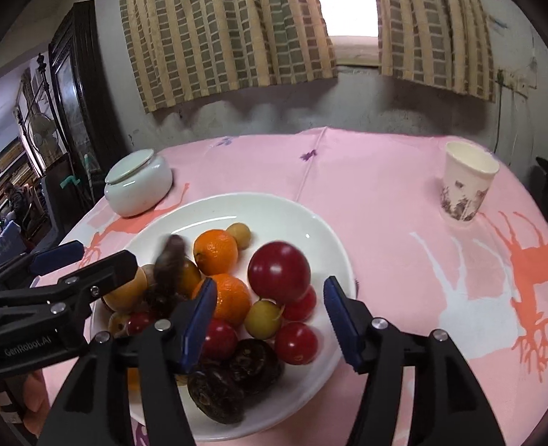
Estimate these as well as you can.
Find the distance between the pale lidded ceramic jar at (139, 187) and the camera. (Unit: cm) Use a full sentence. The pale lidded ceramic jar at (139, 187) is at a depth of 30.9 cm.
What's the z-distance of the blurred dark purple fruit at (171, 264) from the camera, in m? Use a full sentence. The blurred dark purple fruit at (171, 264) is at a depth of 0.140 m.
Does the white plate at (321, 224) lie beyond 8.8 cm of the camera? Yes
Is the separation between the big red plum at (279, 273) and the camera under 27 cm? Yes
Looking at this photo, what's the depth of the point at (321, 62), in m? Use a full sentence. Relative to the camera, the point at (321, 62) sits at a depth of 0.606 m.
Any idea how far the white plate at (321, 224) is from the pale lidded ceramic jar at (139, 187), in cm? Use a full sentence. The vector from the white plate at (321, 224) to the pale lidded ceramic jar at (139, 187) has a length of 29.3 cm.
